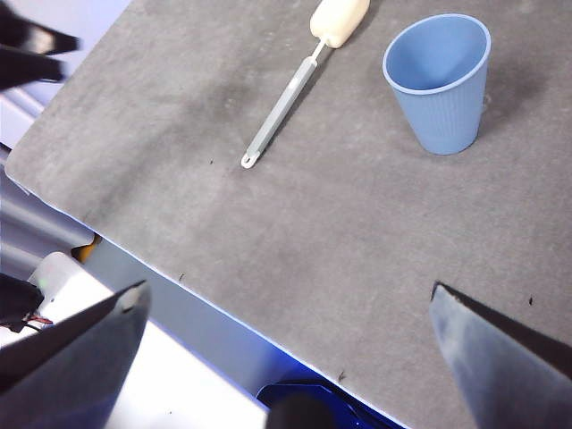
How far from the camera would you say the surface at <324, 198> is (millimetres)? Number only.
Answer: 431
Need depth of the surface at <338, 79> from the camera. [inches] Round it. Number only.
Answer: 20
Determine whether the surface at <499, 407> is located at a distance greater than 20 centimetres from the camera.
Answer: nope
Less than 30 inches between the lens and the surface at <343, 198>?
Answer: yep
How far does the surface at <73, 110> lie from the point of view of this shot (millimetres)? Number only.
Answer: 730
